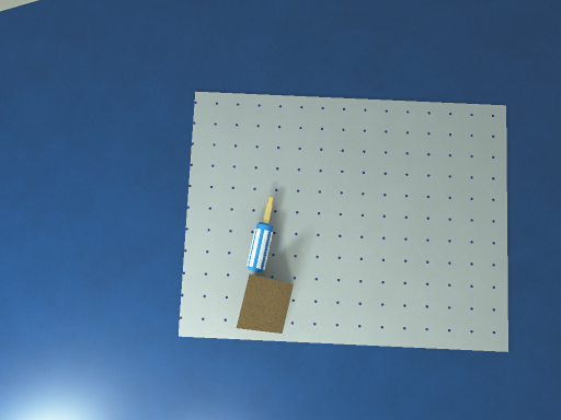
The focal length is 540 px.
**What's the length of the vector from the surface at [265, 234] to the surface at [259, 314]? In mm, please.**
109

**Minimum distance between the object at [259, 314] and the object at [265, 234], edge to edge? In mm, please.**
5

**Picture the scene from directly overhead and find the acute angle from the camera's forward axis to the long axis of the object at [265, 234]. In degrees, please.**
12

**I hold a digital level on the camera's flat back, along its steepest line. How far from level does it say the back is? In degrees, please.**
7

